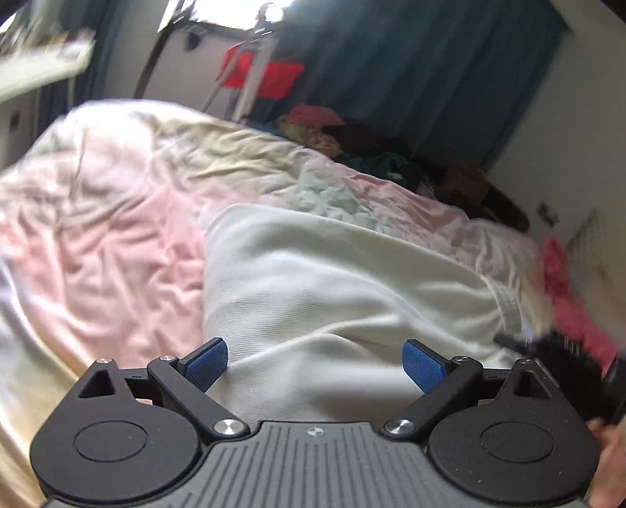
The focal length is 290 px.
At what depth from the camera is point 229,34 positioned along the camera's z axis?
3.806 feet

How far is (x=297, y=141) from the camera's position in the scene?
1.265 metres

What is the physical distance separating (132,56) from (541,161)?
2682mm

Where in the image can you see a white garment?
[333, 281]

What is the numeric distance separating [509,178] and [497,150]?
250 mm

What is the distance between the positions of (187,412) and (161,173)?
40.1 cm

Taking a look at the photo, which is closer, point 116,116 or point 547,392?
point 547,392

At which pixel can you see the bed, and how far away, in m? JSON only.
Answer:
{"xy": [102, 219], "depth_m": 0.247}

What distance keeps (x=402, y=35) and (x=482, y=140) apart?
962 mm

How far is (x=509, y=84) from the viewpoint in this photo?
140.0cm

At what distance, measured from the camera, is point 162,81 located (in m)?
1.225

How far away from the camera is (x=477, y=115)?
5.179 ft

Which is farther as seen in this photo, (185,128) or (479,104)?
(479,104)

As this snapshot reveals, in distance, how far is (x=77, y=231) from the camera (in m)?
0.217

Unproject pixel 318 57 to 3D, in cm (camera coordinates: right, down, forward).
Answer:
(0.7, -116.4, 126.7)

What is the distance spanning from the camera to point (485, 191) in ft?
5.112

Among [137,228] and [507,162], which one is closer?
[137,228]

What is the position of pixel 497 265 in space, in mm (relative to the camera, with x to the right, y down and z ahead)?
(505, -21, 709)

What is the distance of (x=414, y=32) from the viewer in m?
1.180
